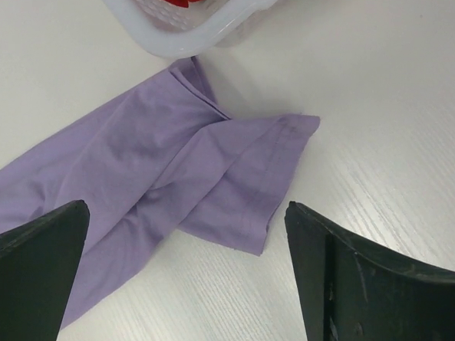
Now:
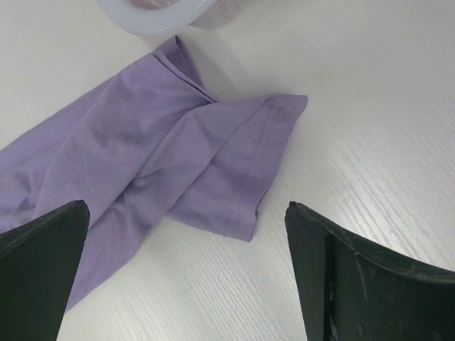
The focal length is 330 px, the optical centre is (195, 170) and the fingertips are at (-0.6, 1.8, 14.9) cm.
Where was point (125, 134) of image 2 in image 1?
[140, 148]
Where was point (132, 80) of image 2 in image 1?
[148, 96]
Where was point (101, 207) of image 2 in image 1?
[115, 218]
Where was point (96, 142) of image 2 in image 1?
[112, 154]
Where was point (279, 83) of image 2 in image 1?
[292, 103]
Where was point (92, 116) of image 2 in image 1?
[109, 130]
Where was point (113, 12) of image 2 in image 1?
[136, 34]
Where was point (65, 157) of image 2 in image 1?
[81, 169]
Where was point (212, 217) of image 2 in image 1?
[223, 231]
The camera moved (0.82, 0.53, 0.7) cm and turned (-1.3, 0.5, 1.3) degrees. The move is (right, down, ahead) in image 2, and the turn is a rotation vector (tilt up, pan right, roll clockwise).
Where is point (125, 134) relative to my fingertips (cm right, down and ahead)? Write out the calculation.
In image 1: (140, 148)
Lens distortion: small, but the parallax is too slight for a reliable depth
Depth by eye ≈ 26.0 cm
Right of the camera = (x - centre x) × depth / focal length = (125 - 195) × 26.0 / 330 = -5.5 cm
Down from the camera = (y - centre y) × depth / focal length = (134 - 170) × 26.0 / 330 = -2.8 cm
From the fingertips = (right, down, depth) - fingertips = (-5.5, -2.8, 26.0) - (-0.6, 1.8, 14.9) = (-4.9, -4.6, 11.1) cm
Between the fingers? no
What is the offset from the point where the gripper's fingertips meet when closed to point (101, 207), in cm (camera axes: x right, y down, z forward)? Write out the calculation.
In image 1: (115, 218)
Lens distortion: small
Without the rotation = (115, 218) rotated by (1.3, -0.5, -1.3) degrees = (113, 212)
Disparity in x = 113 - 101 = 12 px
Pixels from centre = 113 - 195 = -82 px
Depth = (focal length × move right - pixels from centre × move ahead) / disparity = (330 × 0.82 - (-82) × 0.7) / 12 = (270.6 - (-57.4)) / 12 = 328 / 12 = 27.3 cm
Right of the camera = (x - centre x) × depth / focal length = (101 - 195) × 27.3 / 330 = -7.8 cm
Down from the camera = (y - centre y) × depth / focal length = (207 - 170) × 27.3 / 330 = 3.1 cm
From the fingertips = (right, down, depth) - fingertips = (-7.8, 3.1, 27.3) - (-0.6, 1.8, 14.9) = (-7.2, 1.3, 12.4) cm
Between the fingers? no
